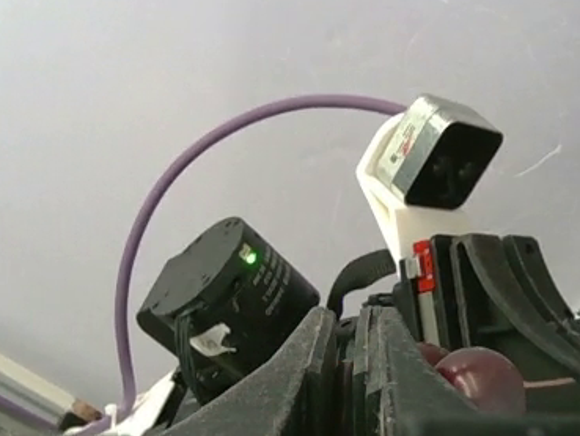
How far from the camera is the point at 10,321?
0.758m

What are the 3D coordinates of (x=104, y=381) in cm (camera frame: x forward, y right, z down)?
(79.2, -20.4, 18.4)

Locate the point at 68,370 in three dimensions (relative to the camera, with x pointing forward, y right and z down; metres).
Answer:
(0.784, -0.240, 0.169)

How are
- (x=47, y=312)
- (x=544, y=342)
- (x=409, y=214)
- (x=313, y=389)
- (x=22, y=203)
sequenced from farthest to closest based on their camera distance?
(x=47, y=312), (x=22, y=203), (x=409, y=214), (x=544, y=342), (x=313, y=389)

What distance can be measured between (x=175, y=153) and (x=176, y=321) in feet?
1.354

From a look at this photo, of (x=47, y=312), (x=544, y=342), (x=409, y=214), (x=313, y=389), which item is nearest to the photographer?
(x=313, y=389)

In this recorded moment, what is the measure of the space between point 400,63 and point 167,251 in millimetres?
307

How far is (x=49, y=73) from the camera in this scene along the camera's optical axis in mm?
662

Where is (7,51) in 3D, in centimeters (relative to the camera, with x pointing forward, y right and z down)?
(65.3, -24.9, -14.8)

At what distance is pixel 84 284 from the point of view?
74.6 centimetres

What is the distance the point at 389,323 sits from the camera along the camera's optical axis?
5.00 inches

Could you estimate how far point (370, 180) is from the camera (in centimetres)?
29.0

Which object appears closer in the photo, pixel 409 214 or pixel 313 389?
pixel 313 389

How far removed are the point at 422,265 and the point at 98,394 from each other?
62.4 cm

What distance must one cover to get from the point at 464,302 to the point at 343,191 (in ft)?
1.529

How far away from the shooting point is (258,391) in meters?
0.094

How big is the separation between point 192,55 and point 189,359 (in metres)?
0.409

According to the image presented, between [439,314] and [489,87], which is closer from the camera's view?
[439,314]

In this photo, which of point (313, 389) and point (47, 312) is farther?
point (47, 312)

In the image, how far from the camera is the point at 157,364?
77.0cm

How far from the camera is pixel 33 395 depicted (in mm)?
765

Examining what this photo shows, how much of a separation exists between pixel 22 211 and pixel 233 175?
208 millimetres

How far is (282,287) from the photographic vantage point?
303 millimetres
